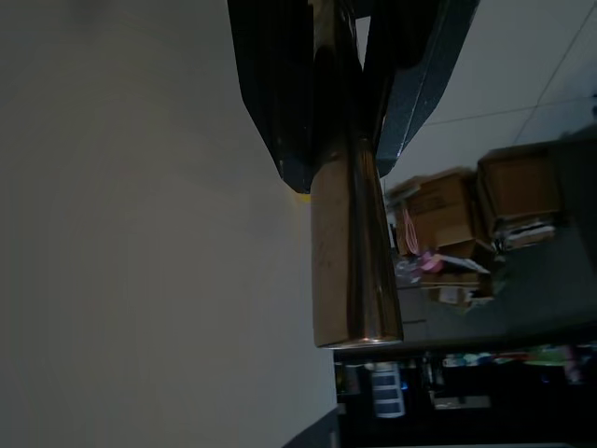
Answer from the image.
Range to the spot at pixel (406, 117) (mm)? 74
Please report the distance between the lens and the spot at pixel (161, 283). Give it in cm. 37.9
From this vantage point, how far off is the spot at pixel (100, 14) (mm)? 342
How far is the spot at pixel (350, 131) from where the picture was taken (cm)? 7.4
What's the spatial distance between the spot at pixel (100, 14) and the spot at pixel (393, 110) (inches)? 15.1
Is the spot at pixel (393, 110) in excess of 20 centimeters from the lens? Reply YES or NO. NO.
